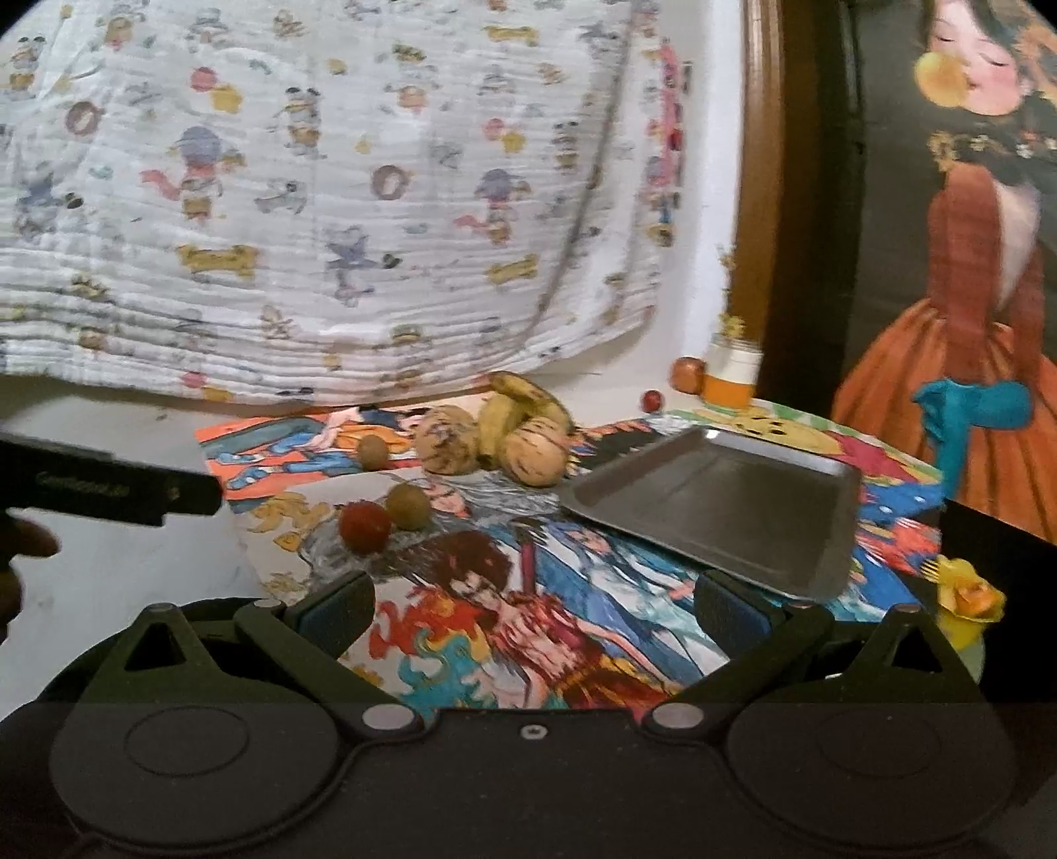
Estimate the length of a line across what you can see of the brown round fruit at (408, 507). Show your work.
True size ≈ 3.1 cm
Edge pixels: (395, 485), (422, 529)
Size in the image = √((422 - 395)² + (529 - 485)²) = 52 px
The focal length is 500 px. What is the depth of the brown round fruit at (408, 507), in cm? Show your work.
Distance from the camera = focal length · true size / size in the image = 500 · 3.1 / 52 = 29.8 cm
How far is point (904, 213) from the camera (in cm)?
65.4
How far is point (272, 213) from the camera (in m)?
0.35
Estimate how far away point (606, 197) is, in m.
0.59
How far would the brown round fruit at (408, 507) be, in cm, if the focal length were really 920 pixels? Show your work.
Distance from the camera = focal length · true size / size in the image = 920 · 3.1 / 52 = 54.8 cm
